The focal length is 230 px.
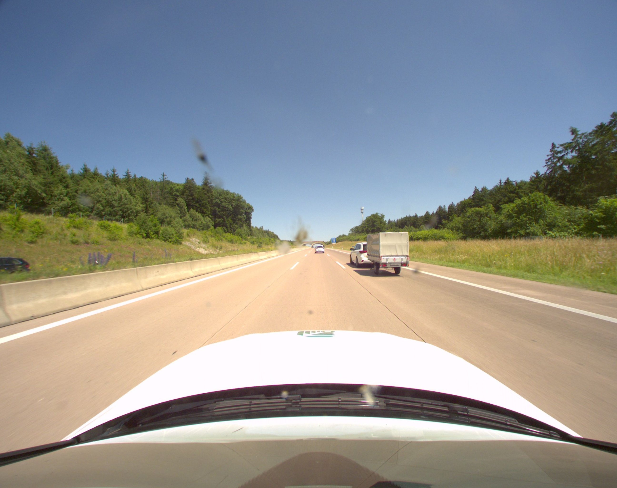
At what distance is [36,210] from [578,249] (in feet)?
227

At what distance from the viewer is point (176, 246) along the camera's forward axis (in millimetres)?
55527

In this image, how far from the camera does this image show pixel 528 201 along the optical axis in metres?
35.6

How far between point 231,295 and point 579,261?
15.0 m

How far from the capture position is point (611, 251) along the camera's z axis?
439 inches

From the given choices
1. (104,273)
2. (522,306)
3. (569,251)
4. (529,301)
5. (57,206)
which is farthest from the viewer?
(57,206)

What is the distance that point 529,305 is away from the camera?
5.48 metres

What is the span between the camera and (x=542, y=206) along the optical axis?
34173 mm

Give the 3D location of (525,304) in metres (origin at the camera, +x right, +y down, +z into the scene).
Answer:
(5.09, 1.45, 5.53)

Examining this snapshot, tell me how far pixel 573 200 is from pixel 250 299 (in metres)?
71.6

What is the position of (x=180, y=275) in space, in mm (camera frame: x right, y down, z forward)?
(-6179, 1515, 10745)

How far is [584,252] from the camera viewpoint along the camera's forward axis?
419 inches

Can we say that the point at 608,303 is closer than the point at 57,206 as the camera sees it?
Yes

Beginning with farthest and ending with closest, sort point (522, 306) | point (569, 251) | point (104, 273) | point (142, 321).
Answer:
point (569, 251) → point (104, 273) → point (522, 306) → point (142, 321)

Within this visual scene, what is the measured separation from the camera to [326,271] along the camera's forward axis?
1298cm

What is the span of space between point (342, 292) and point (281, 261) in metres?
14.7

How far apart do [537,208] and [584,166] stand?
103 feet

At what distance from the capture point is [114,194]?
187 ft

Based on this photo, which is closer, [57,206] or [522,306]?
[522,306]

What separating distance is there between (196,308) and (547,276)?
509 inches

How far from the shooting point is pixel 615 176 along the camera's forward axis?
43.7m

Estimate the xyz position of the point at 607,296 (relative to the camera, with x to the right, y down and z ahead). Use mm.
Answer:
(7959, 1433, 6241)

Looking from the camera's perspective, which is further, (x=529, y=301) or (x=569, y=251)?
(x=569, y=251)
